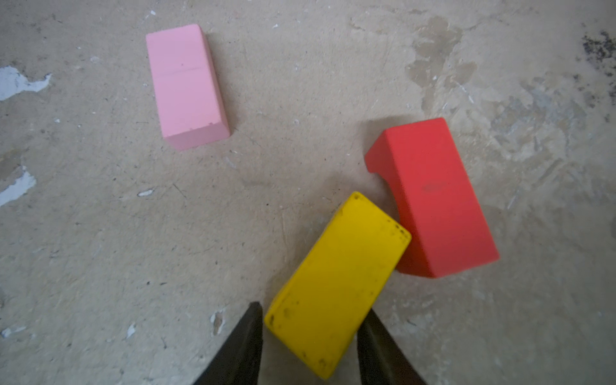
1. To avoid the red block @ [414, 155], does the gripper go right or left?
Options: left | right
left
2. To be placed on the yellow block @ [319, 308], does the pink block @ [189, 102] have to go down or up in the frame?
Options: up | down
down
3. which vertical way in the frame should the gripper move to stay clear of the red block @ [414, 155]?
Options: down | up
down
